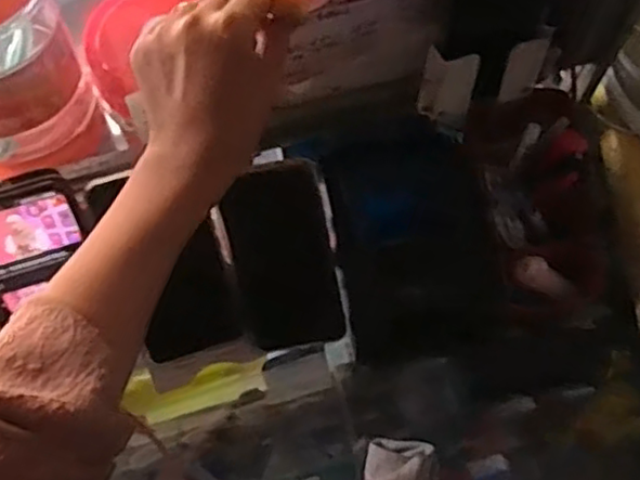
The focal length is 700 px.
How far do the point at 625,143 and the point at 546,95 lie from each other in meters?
0.10

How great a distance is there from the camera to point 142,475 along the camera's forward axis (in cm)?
70.4

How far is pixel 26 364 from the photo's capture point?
353 mm

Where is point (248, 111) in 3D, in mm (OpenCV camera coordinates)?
(-40, -75, 403)

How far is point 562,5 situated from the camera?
19.73 inches

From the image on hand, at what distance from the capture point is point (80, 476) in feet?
1.18

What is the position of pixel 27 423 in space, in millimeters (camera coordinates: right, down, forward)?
(-129, 80, 336)

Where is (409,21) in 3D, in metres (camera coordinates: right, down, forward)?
(0.066, -0.159, 0.489)

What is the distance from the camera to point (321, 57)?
491 mm

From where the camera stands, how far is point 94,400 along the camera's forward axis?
0.35 meters

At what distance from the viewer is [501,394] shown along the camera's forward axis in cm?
65.2

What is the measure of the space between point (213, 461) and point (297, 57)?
0.43 meters

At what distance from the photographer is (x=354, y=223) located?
58.7 cm

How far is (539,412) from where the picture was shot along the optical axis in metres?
0.66

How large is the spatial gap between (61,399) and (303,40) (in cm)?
26.9

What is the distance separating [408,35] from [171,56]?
0.19 m

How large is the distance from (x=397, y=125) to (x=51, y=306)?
0.30 metres
